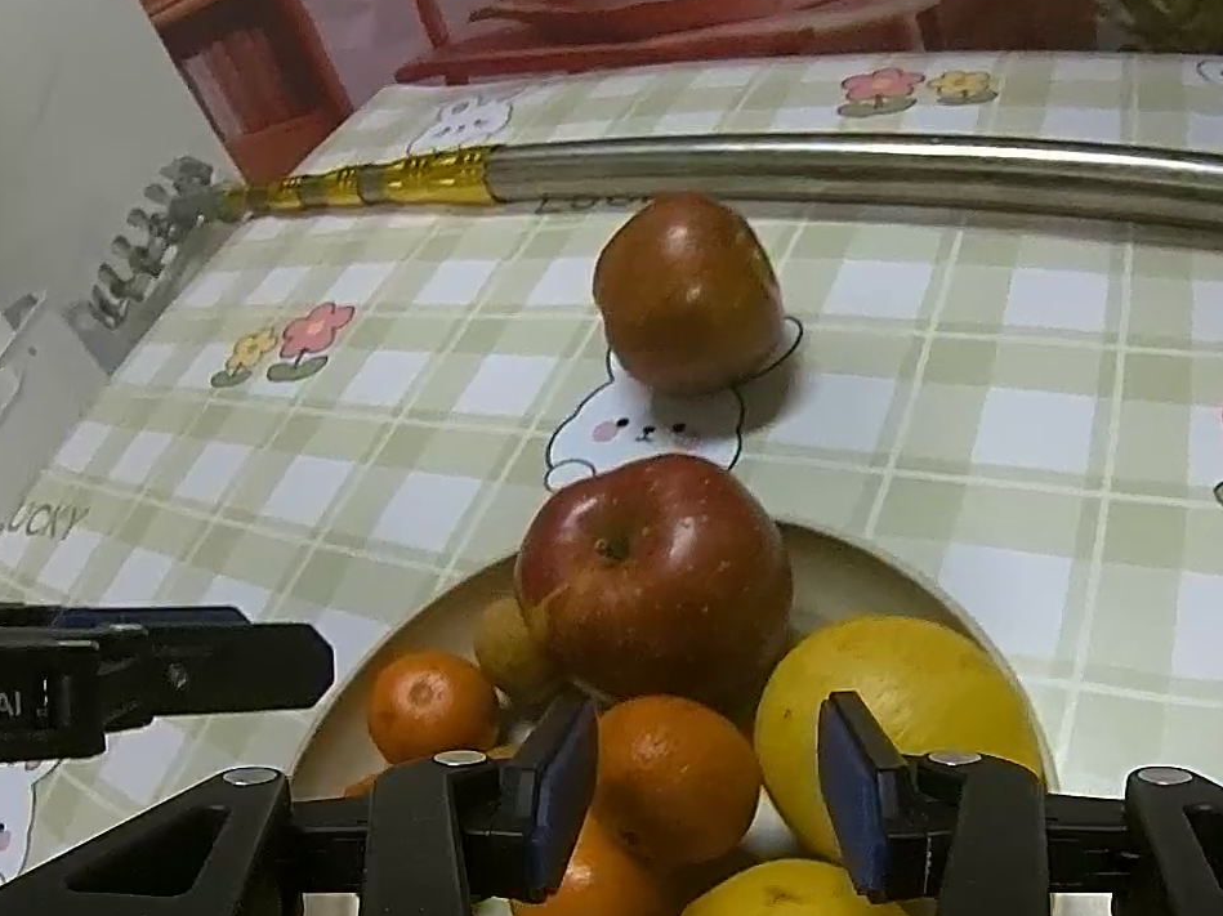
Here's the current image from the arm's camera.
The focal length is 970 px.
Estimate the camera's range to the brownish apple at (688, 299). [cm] 29.5 cm
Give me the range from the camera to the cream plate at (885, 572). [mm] 234 mm
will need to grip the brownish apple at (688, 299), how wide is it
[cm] 5.8 cm
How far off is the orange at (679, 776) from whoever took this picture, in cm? 17.9 cm
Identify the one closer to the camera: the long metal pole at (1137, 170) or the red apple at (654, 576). the red apple
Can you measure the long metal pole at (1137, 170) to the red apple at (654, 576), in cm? 23.7 cm
